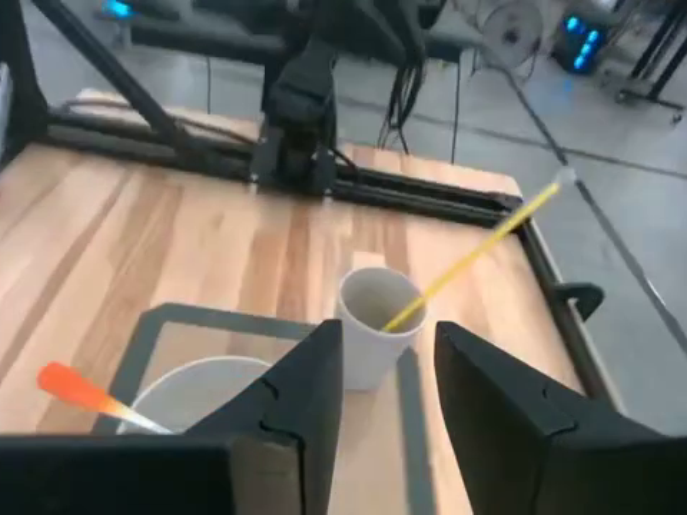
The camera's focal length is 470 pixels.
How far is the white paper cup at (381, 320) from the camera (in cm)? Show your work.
True span ≈ 10.7 cm
Edge pixels: (381, 268), (381, 381)
Span in the image = 381 - 268 = 113 px
Distance = focal length × true span / span in the image = 470 × 10.7 / 113 = 44.5 cm
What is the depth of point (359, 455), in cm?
41.6
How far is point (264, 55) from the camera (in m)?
0.934
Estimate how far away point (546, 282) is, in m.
0.639
